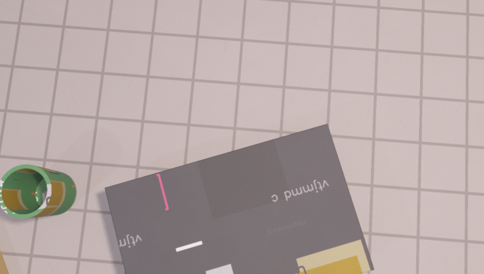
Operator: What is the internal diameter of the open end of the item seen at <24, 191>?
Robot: 4.1 centimetres
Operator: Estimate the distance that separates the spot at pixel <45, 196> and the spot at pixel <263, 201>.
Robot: 22.8 centimetres
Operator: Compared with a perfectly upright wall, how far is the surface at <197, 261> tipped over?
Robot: 90°
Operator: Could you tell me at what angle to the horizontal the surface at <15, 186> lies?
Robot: 89°
